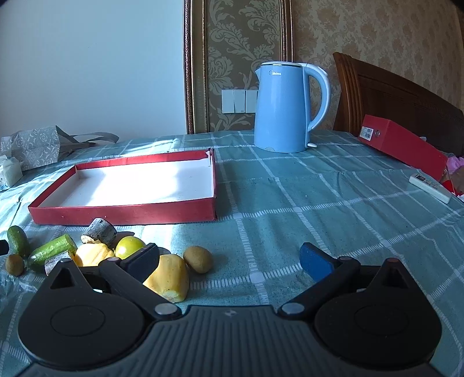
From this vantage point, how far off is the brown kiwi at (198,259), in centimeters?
19.9 centimeters.
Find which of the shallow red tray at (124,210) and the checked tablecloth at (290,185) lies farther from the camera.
The checked tablecloth.
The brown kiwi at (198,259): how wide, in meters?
0.031 meters.
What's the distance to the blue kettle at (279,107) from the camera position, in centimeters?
49.7 centimeters.
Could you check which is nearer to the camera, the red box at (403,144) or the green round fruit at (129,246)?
The green round fruit.
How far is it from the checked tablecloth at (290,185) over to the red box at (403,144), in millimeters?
422 millimeters.
